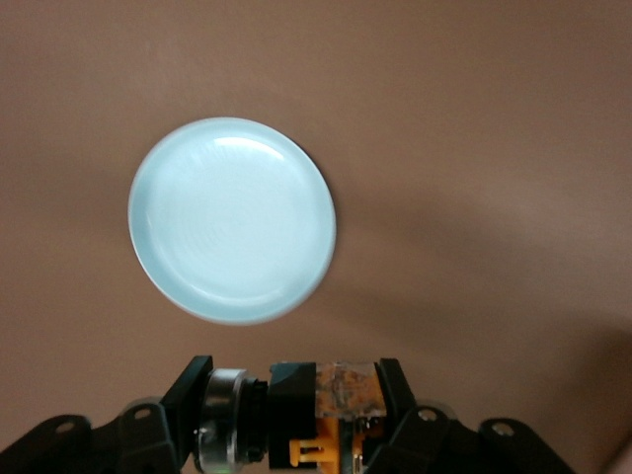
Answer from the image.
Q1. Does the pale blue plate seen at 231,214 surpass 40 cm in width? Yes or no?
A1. no

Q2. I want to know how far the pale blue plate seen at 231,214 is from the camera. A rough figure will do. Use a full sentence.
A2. The pale blue plate seen at 231,214 appears at a camera distance of 35 cm.

